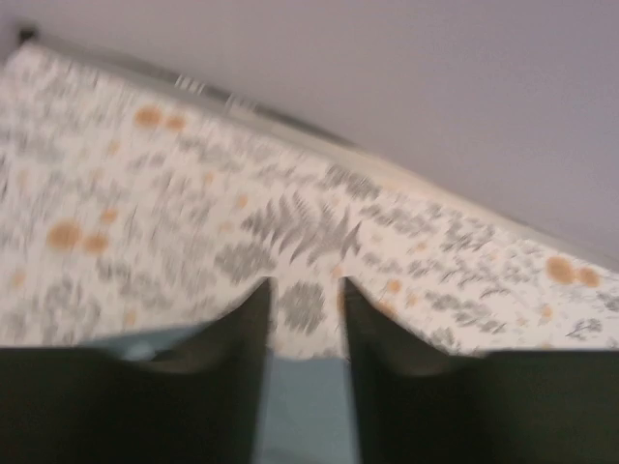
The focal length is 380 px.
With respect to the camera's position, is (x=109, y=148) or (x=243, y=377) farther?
(x=109, y=148)

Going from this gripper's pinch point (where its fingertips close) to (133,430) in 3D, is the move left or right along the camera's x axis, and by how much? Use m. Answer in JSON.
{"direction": "left", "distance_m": 0.016}

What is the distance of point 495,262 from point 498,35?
254mm

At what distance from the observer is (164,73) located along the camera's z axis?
536 millimetres

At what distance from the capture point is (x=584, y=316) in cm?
44.7

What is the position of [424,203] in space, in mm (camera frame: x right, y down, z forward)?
(147, -42, 488)

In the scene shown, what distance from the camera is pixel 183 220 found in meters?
0.454

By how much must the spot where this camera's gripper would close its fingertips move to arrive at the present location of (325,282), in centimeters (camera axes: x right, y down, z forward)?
(1.9, 3.4, 29.0)

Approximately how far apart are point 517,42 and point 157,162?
43.2 cm

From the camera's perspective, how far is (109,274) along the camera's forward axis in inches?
16.69

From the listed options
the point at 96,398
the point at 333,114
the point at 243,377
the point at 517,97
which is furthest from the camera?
the point at 333,114

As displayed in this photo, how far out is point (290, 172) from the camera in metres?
0.490

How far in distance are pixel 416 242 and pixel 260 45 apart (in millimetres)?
332

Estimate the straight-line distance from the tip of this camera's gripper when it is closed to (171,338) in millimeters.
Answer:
303

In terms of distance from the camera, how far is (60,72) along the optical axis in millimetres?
524

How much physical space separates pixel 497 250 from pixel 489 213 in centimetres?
5.2

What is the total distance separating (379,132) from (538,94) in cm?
19.1

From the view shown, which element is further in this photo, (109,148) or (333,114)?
(333,114)

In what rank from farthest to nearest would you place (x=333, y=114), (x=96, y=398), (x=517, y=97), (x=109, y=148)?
(x=333, y=114), (x=109, y=148), (x=517, y=97), (x=96, y=398)

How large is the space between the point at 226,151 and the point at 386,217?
223 millimetres

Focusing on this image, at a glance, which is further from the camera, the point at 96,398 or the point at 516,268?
the point at 516,268

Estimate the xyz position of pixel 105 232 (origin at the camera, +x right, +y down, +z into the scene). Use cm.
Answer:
(-23.9, -0.4, 44.2)

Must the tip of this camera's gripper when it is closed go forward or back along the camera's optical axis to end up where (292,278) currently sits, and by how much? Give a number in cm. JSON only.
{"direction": "forward", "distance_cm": 28.9}

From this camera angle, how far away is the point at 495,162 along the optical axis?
1.715 feet

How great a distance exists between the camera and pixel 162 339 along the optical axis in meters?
0.398

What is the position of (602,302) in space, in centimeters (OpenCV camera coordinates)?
(35.5, 8.0, 45.6)

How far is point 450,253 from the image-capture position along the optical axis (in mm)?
465
